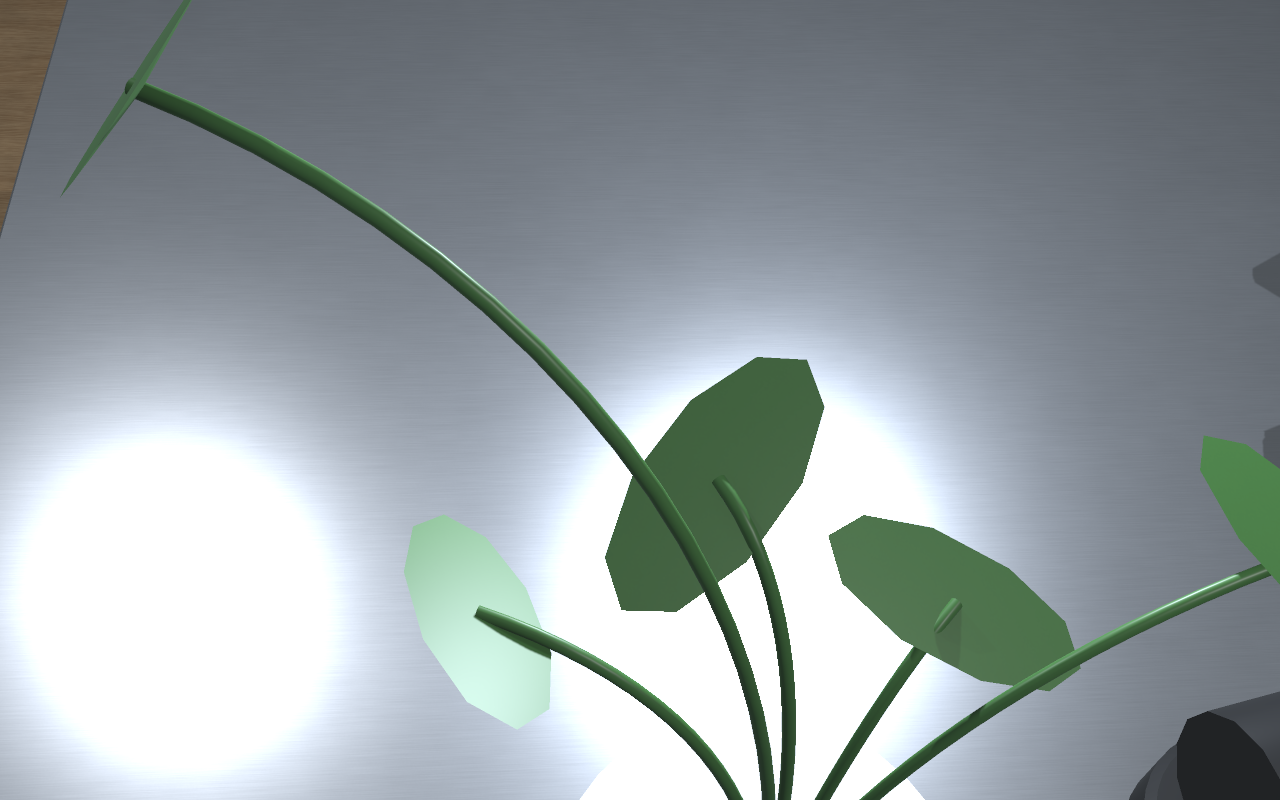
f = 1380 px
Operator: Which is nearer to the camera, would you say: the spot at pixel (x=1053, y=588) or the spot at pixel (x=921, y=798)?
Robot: the spot at pixel (x=921, y=798)
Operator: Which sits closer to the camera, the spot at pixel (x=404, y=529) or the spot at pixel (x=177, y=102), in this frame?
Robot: the spot at pixel (x=177, y=102)
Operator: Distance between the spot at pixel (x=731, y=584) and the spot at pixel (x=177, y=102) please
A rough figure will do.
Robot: 468 mm
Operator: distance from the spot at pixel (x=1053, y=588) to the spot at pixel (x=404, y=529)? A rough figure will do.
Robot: 333 mm
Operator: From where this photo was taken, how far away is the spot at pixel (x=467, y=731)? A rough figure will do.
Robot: 642 mm
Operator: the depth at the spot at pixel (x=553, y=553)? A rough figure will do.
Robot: 702 mm
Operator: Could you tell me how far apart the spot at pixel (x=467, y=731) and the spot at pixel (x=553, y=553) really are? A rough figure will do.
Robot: 103 mm
